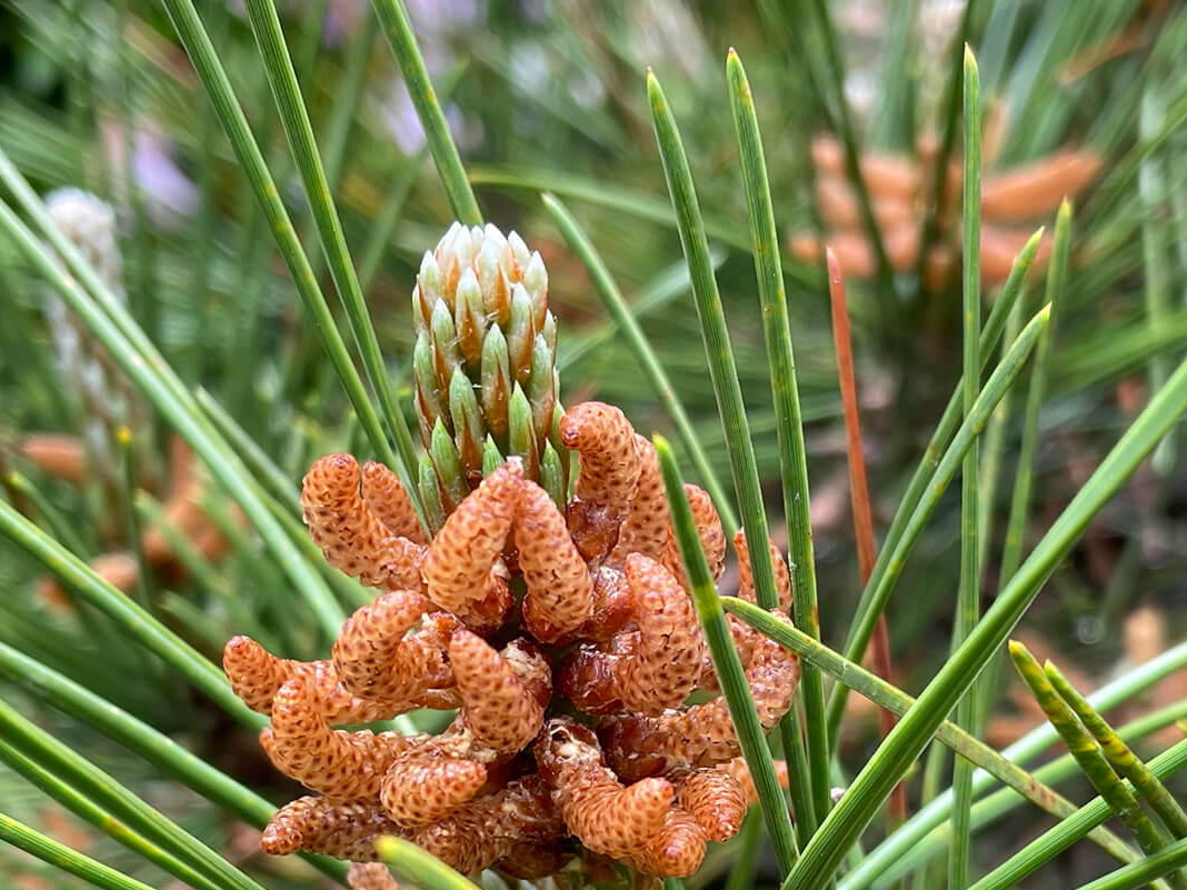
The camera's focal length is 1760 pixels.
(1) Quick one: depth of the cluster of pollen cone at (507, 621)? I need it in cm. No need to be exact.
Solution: The cluster of pollen cone at (507, 621) sits about 14 cm away.
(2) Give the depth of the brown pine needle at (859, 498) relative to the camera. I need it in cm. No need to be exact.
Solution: Depth: 16 cm.
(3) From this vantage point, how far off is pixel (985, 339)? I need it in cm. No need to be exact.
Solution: I'd estimate 14 cm.
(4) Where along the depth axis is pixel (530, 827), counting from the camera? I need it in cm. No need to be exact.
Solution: Pixel (530, 827) sits about 13 cm away.
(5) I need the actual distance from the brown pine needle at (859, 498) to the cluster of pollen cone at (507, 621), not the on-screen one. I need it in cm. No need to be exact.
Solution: About 4 cm.
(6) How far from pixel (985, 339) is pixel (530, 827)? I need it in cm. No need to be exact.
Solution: That's roughly 5 cm.
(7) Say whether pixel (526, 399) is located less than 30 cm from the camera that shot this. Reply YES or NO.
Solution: YES
